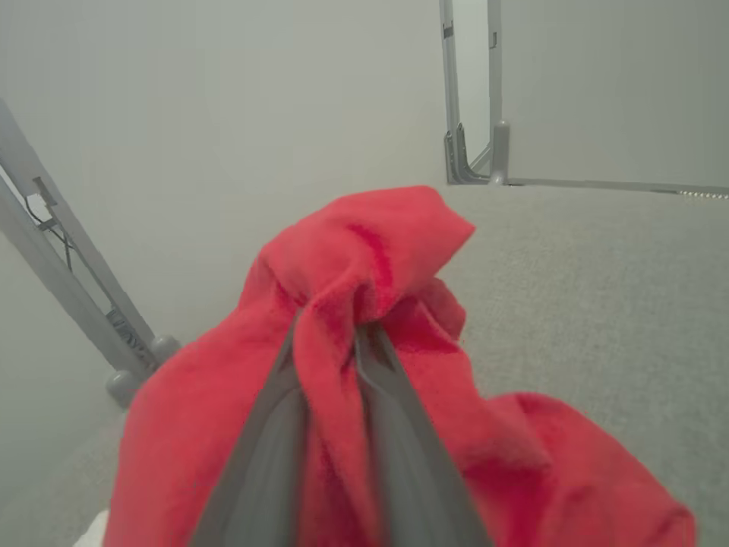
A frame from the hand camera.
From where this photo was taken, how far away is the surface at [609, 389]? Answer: Around 0.213 m
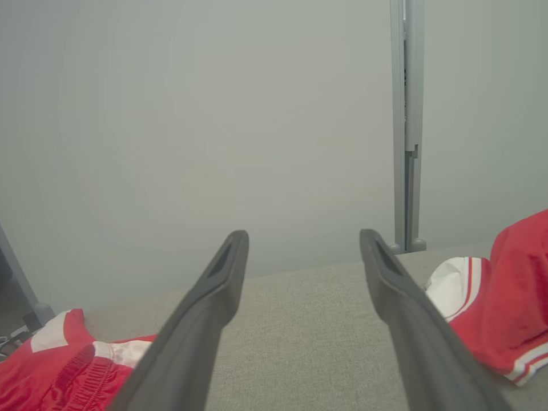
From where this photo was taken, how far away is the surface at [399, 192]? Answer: Around 0.669 m
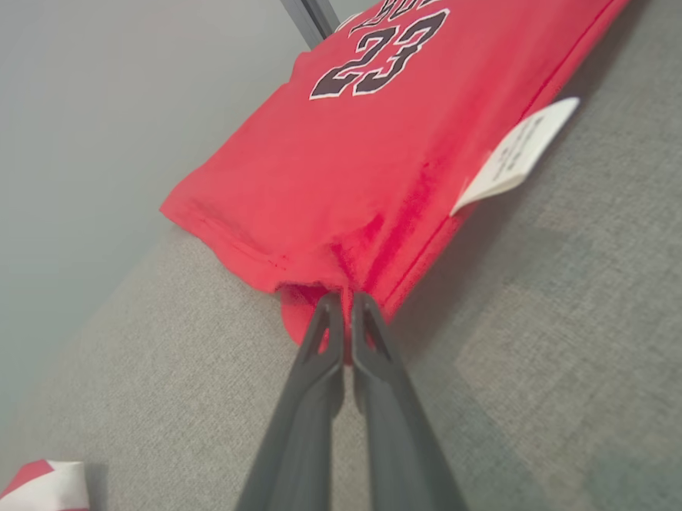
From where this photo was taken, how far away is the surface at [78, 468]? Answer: Around 0.187 m
